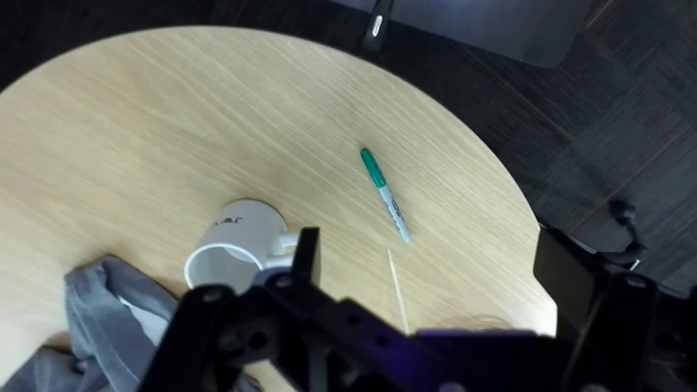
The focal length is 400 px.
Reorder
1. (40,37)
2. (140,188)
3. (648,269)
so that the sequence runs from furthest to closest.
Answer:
(648,269) → (40,37) → (140,188)

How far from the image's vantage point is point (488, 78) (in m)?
1.18

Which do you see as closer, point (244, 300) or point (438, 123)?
point (244, 300)

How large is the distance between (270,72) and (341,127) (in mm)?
101

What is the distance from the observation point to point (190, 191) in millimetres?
511

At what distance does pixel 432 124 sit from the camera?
0.46 m

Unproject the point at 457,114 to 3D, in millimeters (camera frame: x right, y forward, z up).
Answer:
(325, 1242, 258)

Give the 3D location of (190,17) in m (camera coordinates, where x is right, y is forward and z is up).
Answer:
(-0.475, 1.175, 0.529)

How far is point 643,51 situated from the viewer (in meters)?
1.12

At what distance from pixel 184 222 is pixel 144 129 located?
0.418ft

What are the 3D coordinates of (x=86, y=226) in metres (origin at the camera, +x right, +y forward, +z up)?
(-0.359, 0.539, -0.040)

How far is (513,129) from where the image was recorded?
4.080 ft

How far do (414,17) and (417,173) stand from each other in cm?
17.6

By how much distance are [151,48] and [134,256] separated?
28.3cm

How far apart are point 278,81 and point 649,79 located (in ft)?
3.92

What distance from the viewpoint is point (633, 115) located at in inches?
47.29

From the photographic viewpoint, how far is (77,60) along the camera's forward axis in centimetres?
45.2

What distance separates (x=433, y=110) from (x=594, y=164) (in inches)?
41.91

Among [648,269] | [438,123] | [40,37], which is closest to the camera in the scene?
[438,123]

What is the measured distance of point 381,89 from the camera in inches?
17.71

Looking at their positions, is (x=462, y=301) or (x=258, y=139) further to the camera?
(x=462, y=301)

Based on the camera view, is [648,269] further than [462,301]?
Yes

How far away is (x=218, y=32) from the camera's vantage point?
435 millimetres
